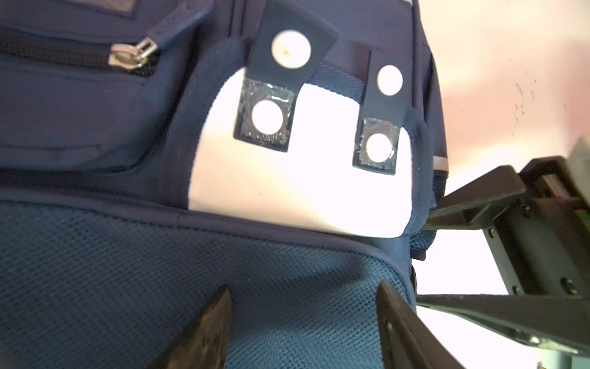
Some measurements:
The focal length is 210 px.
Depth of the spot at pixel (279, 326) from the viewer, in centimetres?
9.0 cm

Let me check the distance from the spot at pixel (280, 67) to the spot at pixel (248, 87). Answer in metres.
0.016 m

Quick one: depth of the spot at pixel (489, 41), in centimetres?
27.0 cm

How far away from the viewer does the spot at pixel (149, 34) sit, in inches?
3.2 in

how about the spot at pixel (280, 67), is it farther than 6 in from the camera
no

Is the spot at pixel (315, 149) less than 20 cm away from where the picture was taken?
yes

